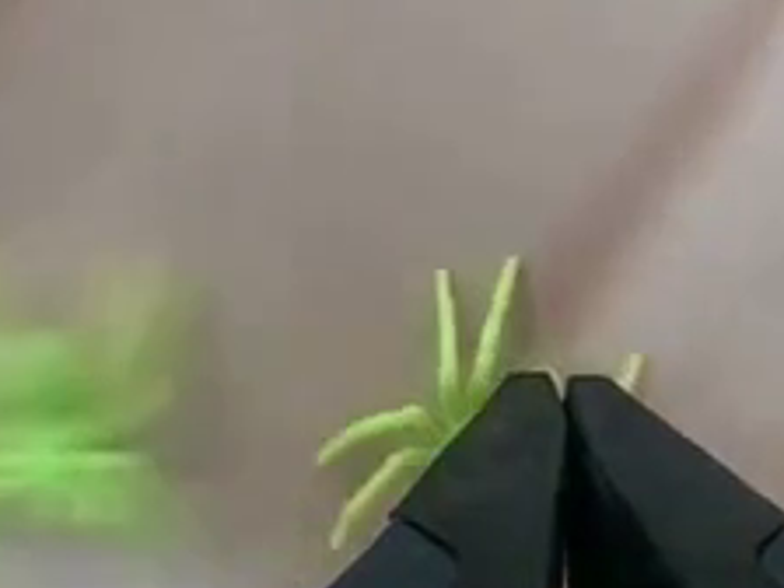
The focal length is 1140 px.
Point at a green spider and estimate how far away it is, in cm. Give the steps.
Pixel: (50, 390)
Endpoints: (50, 323), (50, 530)
Apparent size = 530 - 323 = 207 px
Actual size ≈ 2.0 cm
Distance = focal length × actual size / apparent size = 1140 × 2.0 / 207 = 11.0 cm
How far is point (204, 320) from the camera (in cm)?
10.8
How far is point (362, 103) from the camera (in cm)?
10.8
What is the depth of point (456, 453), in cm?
8.4
